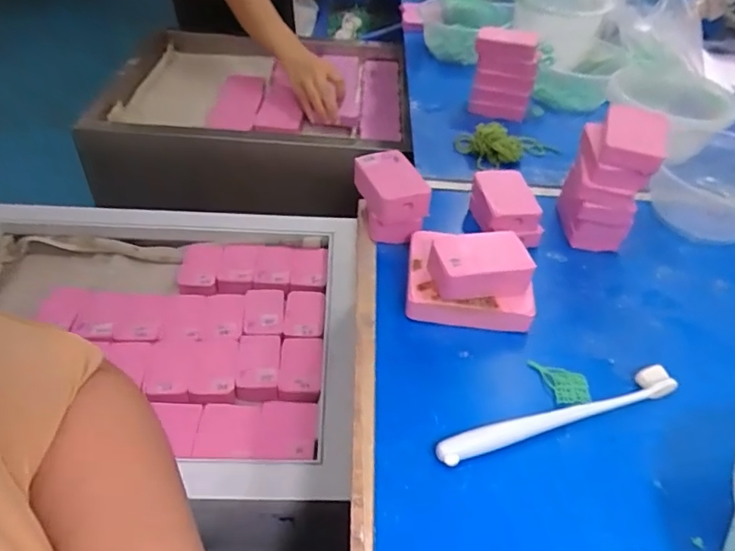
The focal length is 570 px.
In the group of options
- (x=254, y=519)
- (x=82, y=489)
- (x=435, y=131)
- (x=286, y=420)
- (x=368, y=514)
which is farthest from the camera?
(x=435, y=131)

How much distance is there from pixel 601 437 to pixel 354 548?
175mm

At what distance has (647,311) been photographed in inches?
18.34

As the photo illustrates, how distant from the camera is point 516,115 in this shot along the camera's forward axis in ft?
2.321

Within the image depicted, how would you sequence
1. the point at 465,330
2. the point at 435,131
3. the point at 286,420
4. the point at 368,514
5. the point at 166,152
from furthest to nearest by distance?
the point at 166,152 > the point at 435,131 > the point at 286,420 > the point at 465,330 > the point at 368,514

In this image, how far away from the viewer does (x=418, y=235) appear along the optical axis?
0.480 meters

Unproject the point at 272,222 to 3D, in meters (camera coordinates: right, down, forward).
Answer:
(-0.129, -0.073, 0.769)

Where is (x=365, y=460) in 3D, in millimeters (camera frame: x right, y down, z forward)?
(-1, 116, 356)

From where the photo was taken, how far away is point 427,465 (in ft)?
1.150

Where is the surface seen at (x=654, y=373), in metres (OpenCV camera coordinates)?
(0.203, 0.069, 0.400)

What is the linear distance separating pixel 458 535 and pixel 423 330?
158 mm

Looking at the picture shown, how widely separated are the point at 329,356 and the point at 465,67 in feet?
1.545

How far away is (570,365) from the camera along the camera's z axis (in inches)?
16.31

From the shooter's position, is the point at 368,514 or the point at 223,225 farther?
the point at 223,225

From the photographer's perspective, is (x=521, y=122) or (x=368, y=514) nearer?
(x=368, y=514)

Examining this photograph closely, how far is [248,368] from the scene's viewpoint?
604 millimetres

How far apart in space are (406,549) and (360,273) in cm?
22.8

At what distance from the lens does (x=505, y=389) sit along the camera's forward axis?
0.400 meters

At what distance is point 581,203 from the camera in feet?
1.570

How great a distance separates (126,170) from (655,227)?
715 mm

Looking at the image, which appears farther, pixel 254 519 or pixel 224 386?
pixel 224 386

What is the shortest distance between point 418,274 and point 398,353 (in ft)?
0.215

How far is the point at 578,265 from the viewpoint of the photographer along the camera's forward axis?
505mm
